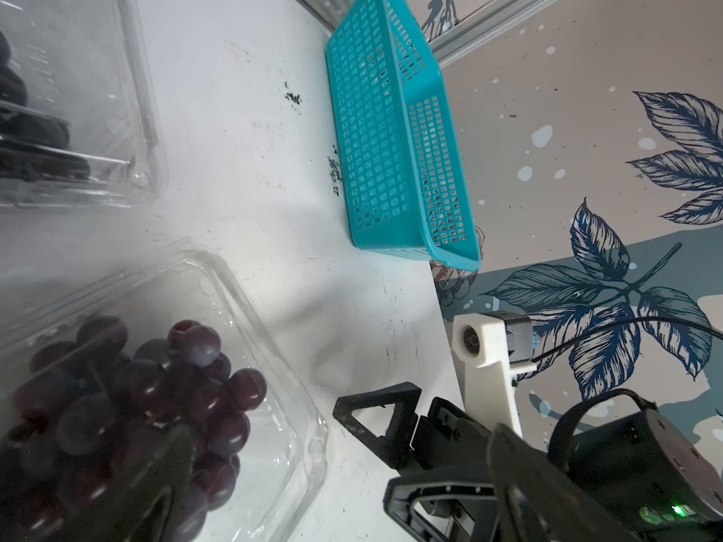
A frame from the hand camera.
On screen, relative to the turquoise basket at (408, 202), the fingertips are lower.
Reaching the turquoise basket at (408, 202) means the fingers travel 2.8 in right, 0.0 in up and 9.7 in forward.
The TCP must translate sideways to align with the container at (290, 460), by 1.5 in left.
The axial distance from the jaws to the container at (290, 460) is 3.4 in.
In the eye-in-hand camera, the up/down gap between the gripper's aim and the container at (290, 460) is 5.9 in down.
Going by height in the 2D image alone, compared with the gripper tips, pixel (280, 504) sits lower.
